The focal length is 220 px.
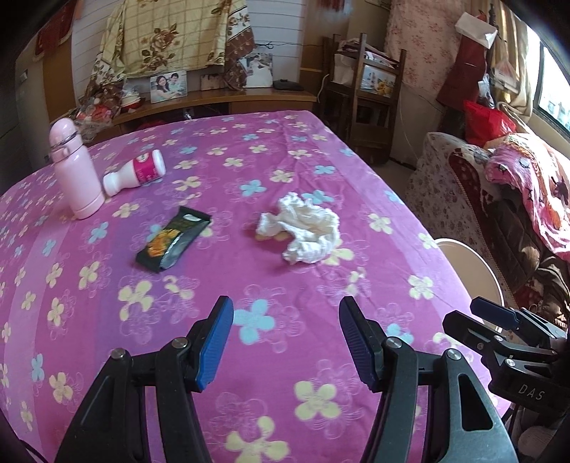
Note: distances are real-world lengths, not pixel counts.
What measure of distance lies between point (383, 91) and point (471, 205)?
1015 mm

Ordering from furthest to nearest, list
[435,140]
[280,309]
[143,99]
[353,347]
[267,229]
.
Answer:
[143,99] → [435,140] → [267,229] → [280,309] → [353,347]

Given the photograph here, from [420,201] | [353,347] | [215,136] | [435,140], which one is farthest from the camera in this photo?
[420,201]

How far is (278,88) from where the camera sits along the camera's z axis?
1226mm

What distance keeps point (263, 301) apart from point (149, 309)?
0.111 metres

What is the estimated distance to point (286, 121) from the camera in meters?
0.548

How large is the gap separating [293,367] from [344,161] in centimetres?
37.5

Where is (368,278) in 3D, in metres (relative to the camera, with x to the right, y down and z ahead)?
(0.088, 0.035, 0.218)

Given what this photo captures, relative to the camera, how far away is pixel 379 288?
8.27 inches

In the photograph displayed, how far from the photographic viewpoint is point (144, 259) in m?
0.196

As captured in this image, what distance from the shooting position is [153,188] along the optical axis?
11.75 inches

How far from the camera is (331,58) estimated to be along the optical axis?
3.638 feet

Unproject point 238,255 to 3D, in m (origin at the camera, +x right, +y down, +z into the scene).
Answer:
(-0.049, 0.011, 0.225)

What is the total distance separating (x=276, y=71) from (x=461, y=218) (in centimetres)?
148.9

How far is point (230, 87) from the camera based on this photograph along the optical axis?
1.096 m

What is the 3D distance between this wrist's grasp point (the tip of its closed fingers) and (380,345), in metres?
0.069

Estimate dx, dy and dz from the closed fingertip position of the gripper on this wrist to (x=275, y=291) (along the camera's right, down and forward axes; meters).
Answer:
(-0.008, 0.009, 0.070)

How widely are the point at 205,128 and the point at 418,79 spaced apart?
4.970 feet

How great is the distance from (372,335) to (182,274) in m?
0.186

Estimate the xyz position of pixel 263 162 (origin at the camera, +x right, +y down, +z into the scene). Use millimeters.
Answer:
(-37, -146, 366)

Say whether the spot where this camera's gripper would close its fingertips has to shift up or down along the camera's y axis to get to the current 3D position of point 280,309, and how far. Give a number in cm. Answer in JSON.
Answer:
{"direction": "down", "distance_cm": 2.3}

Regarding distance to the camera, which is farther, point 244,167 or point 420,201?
point 420,201

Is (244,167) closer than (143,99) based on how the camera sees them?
Yes

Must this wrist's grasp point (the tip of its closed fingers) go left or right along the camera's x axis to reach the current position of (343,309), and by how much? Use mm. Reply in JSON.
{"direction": "right", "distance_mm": 32}

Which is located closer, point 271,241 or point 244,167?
point 271,241

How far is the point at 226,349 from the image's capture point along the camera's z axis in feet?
0.524

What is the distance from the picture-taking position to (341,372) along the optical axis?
0.153 meters
